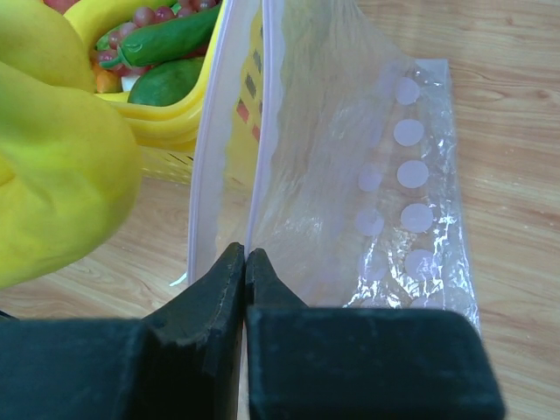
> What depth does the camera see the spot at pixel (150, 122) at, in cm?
It's about 14.5 centimeters away.
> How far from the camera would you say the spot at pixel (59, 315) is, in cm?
Close to 41.0 centimeters.
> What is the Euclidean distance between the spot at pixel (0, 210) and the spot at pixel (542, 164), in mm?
About 389 millimeters, straight-line.
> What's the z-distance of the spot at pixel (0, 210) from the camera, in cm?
The spot at pixel (0, 210) sits about 11.7 centimeters away.
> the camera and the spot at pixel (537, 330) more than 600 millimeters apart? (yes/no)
no
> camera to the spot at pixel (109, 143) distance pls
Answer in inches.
That's 4.0 inches.
